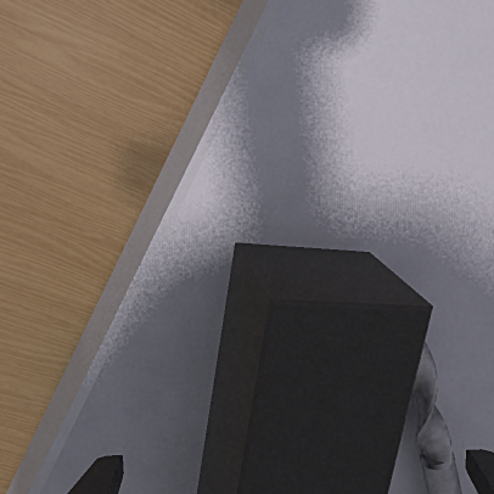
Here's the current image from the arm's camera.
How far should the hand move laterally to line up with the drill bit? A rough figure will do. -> Right: 37 mm
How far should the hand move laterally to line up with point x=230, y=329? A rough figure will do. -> Left: 14 mm
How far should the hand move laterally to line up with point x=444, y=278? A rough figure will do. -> Right: 39 mm
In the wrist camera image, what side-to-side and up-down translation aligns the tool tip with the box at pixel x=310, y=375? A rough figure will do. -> Right: 2 mm and up: 27 mm
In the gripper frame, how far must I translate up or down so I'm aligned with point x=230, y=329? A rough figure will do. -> Up: 27 mm
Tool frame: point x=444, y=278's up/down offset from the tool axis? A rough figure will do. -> Up: 32 mm
